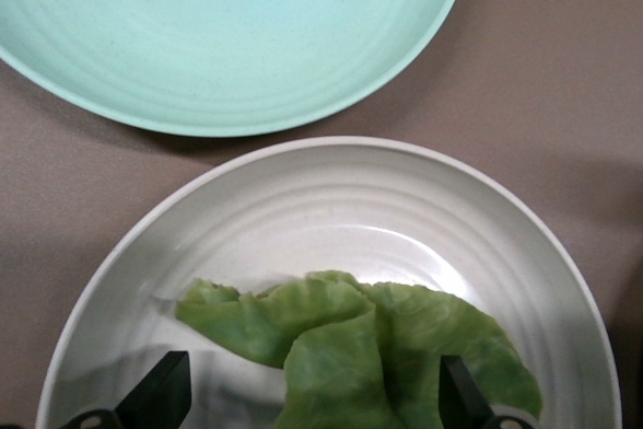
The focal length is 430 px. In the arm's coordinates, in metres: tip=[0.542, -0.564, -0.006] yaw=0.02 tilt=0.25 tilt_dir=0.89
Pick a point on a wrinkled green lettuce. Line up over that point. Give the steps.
Wrinkled green lettuce: at (367, 357)
Spot straight below the gripper: (315, 375)
Gap right in the image ≈ 0.015 m
Gap up in the image ≈ 0.012 m
Image right, in the arm's axes = (cos(yaw), sin(yaw)) = (cos(0.02), sin(0.02)) = (1.000, 0.020)
Image up, in the arm's axes = (-sin(yaw), cos(yaw)) = (-0.020, 1.000)
Move = gap right × image right + gap up × image up = 0.015 × (1.000, 0.020) + 0.012 × (-0.020, 1.000) = (0.015, 0.012) m
Target = tip + move = (0.542, -0.564) + (0.015, 0.012) = (0.557, -0.552) m
Length of the move = √(0.015² + 0.012²) = 0.019 m
Lined up already (within 0.02 m)? 0.019 < 0.02, so yes
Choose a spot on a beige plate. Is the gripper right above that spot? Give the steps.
Beige plate: at (350, 194)
Spot straight below the gripper: (315, 375)
Gap right in the image ≈ 0.012 m
Gap up in the image ≈ 0.069 m
Image right, in the arm's axes = (cos(yaw), sin(yaw)) = (cos(0.02), sin(0.02)) = (1.000, 0.020)
Image up, in the arm's axes = (-sin(yaw), cos(yaw)) = (-0.020, 1.000)
Move = gap right × image right + gap up × image up = 0.012 × (1.000, 0.020) + 0.069 × (-0.020, 1.000) = (0.011, 0.069) m
Target = tip + move = (0.542, -0.564) + (0.011, 0.069) = (0.553, -0.495) m
Length of the move = √(0.011² + 0.069²) = 0.070 m
Lined up (within 0.02 m)? 0.070 ≥ 0.02, so no
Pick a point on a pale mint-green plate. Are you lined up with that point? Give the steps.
Pale mint-green plate: at (229, 36)
Spot straight below the gripper: (315, 375)
Gap right in the image ≈ -0.033 m
Gap up in the image ≈ 0.131 m
Image right, in the arm's axes = (cos(yaw), sin(yaw)) = (cos(0.02), sin(0.02)) = (1.000, 0.020)
Image up, in the arm's axes = (-sin(yaw), cos(yaw)) = (-0.020, 1.000)
Move = gap right × image right + gap up × image up = -0.033 × (1.000, 0.020) + 0.131 × (-0.020, 1.000) = (-0.036, 0.130) m
Target = tip + move = (0.542, -0.564) + (-0.036, 0.130) = (0.506, -0.434) m
Length of the move = √((-0.036)² + 0.130²) = 0.135 m
Lined up (within 0.02 m)? 0.135 ≥ 0.02, so no
